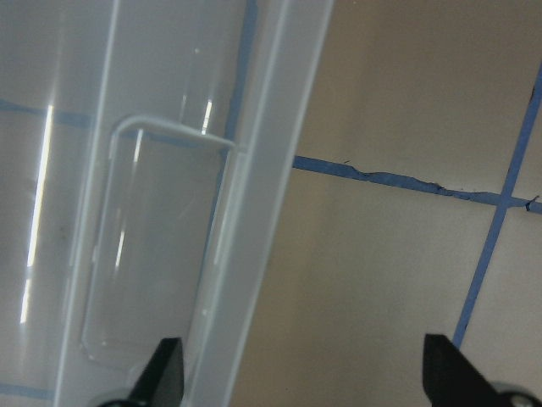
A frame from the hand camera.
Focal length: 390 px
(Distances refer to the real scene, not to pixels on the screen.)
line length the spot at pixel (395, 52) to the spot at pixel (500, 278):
22 centimeters
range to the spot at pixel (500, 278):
35 centimeters
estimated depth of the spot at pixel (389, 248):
34 centimeters
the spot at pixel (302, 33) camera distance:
29 centimeters
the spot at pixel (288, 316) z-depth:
35 centimeters
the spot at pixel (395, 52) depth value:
30 centimeters
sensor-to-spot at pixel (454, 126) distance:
32 centimeters
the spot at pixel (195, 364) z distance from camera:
35 centimeters
